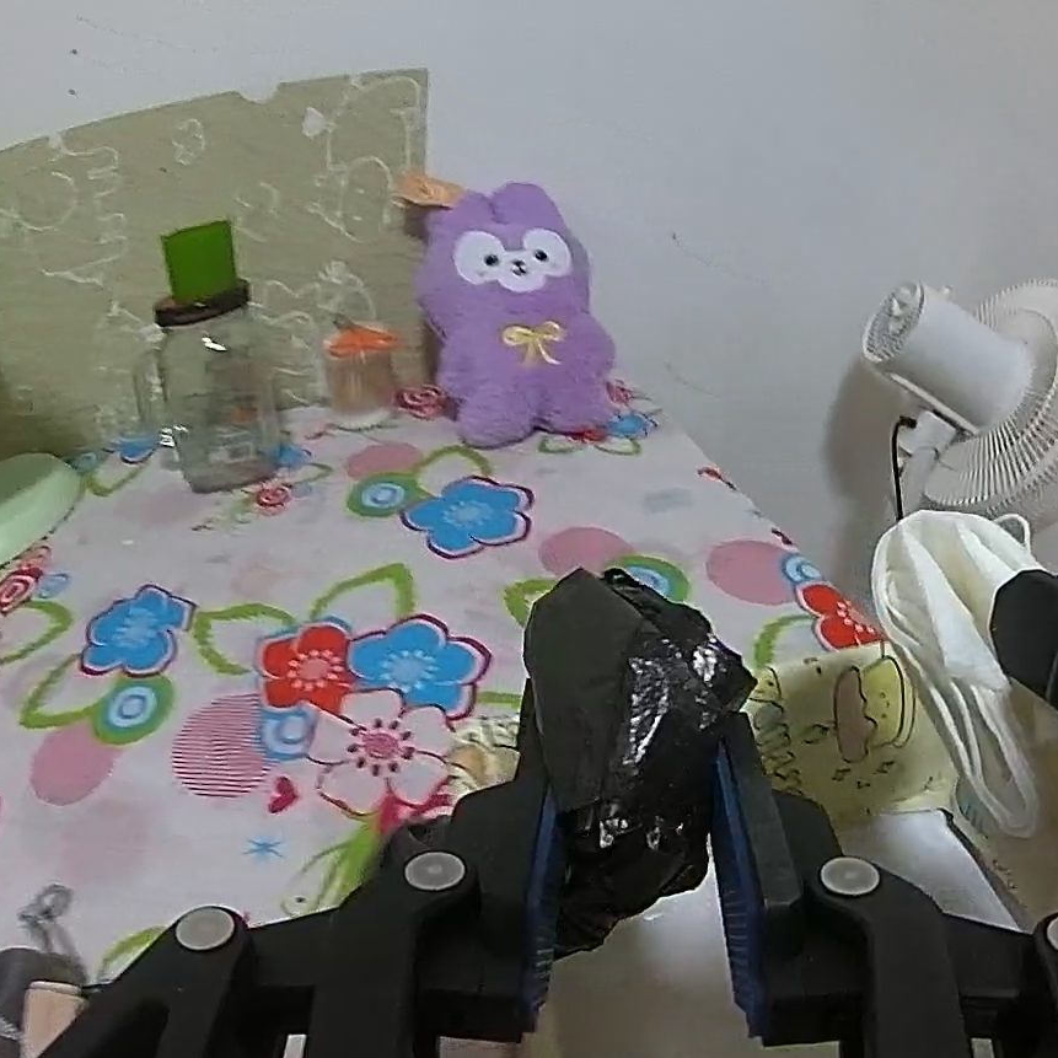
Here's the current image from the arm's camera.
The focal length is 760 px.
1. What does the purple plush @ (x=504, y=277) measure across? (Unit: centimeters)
12.2 centimeters
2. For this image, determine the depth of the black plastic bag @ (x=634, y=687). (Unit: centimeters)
10.4 centimeters
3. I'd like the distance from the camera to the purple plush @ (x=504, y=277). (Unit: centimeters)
54.3 centimeters
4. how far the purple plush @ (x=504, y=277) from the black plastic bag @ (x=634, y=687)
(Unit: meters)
0.499 meters
